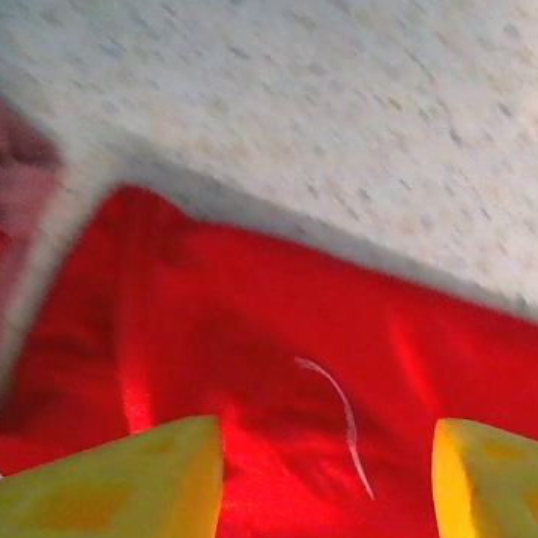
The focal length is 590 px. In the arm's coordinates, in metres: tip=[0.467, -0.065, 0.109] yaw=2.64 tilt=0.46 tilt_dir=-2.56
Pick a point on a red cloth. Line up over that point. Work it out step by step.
Red cloth: pixel (176, 317)
Spot straight below the gripper: (264, 333)
Offset right in the image ≈ -0.025 m
Offset up in the image ≈ 0.007 m
Image right, in the arm's axes = (cos(yaw), sin(yaw)) = (cos(2.64), sin(2.64)) = (-0.877, 0.481)
Image up, in the arm's axes = (-sin(yaw), cos(yaw)) = (-0.481, -0.877)
Move = offset right * image right + offset up * image up = -0.025 * (-0.877, 0.481) + 0.007 * (-0.481, -0.877) = (0.019, -0.018) m
Target = tip + move = (0.467, -0.065) + (0.019, -0.018) = (0.486, -0.083) m
Length of the move = sqrt(0.019^2 + (-0.018)^2) = 0.026 m
Lined up to begin with (within 0.02 m)? 0.026 >= 0.02, so no
